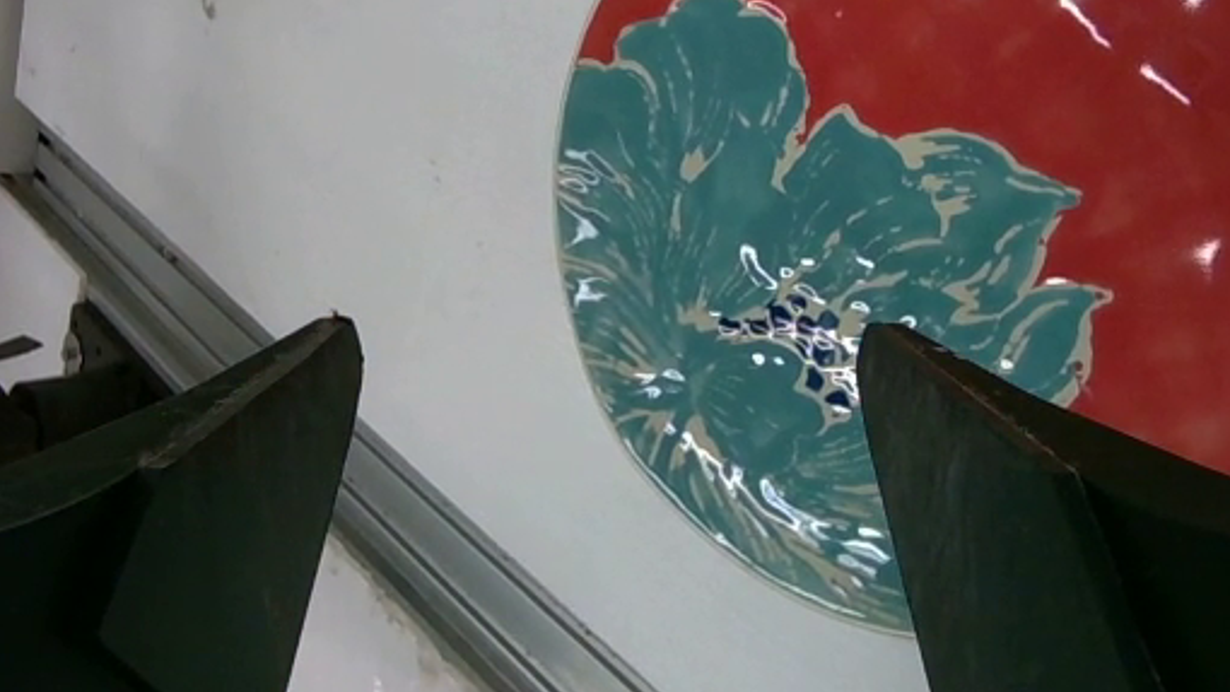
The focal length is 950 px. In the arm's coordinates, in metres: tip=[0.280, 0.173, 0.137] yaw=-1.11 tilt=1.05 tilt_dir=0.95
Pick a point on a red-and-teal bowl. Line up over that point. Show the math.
Red-and-teal bowl: at (975, 165)
Where the gripper would land: (919, 290)
Gap right in the picture ≈ 0.015 m
Gap up in the picture ≈ 0.032 m
Picture right, in the arm's axes = (cos(yaw), sin(yaw)) = (cos(-1.11), sin(-1.11)) = (0.445, -0.896)
Picture up, in the arm's axes = (-sin(yaw), cos(yaw)) = (0.896, 0.445)
Move = gap right × picture right + gap up × picture up = 0.015 × (0.445, -0.896) + 0.032 × (0.896, 0.445) = (0.035, 0.001) m
Target = tip + move = (0.280, 0.173) + (0.035, 0.001) = (0.315, 0.174) m
Length of the move = √(0.035² + 0.001²) = 0.035 m
Lined up before the move (within 0.02 m)? 0.035 ≥ 0.02, so no
